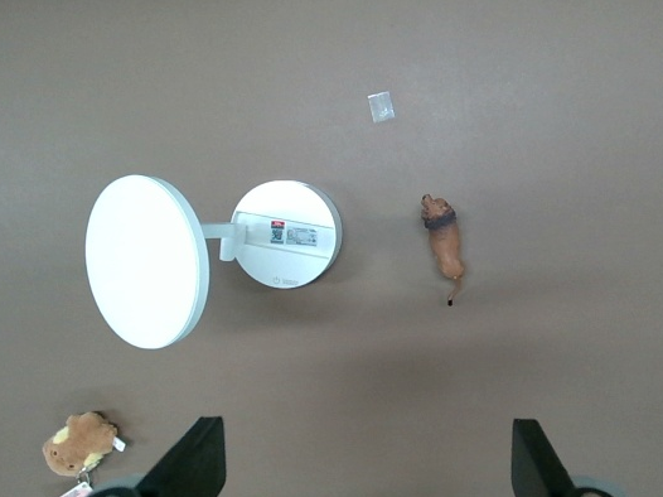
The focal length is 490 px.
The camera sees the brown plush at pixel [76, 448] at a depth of 577 mm.
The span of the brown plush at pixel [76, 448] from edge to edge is 57 mm.
